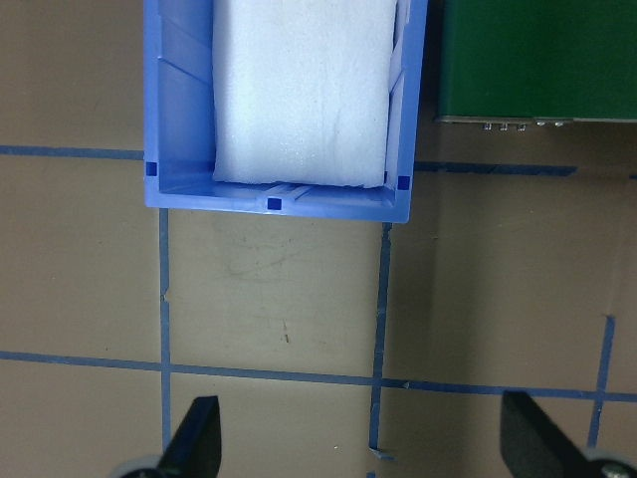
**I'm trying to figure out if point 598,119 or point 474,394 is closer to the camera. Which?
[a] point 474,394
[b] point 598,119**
[b]

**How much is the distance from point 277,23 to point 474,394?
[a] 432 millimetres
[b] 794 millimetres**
[a]

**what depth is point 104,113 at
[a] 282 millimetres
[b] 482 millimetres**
[b]

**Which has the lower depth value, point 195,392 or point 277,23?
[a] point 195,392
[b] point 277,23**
[b]

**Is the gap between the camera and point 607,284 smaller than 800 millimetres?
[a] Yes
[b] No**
[a]

